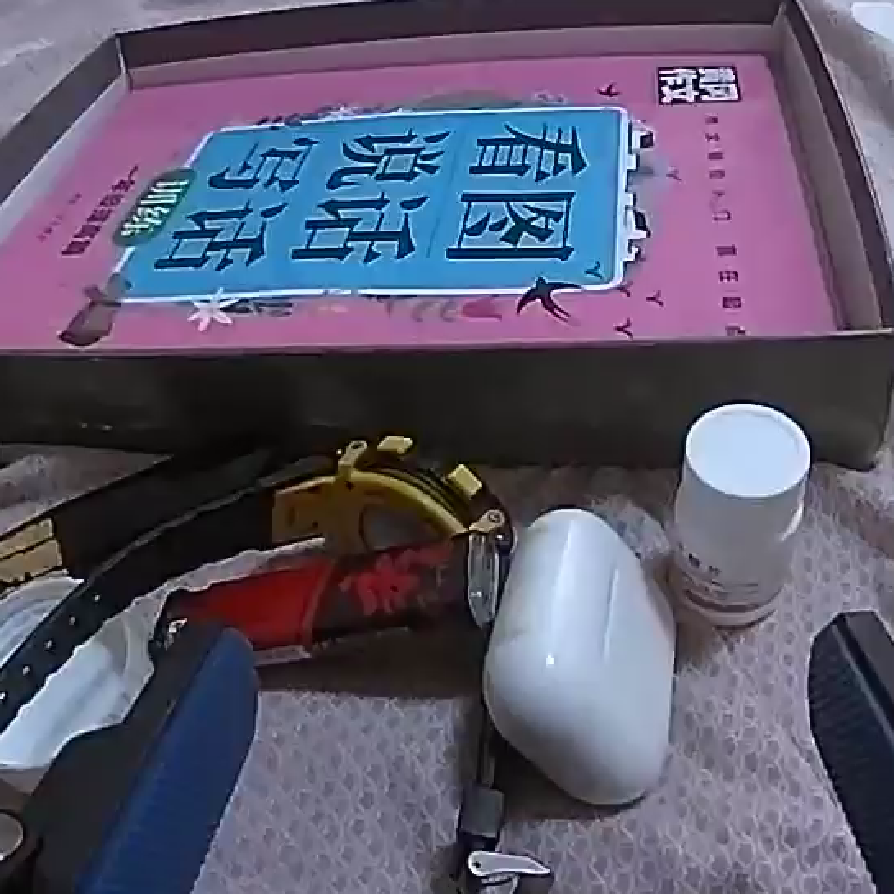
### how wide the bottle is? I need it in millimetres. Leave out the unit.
26

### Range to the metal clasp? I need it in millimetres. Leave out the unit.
158

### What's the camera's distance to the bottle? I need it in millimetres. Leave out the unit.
195

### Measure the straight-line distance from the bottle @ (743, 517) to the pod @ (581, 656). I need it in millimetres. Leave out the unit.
43

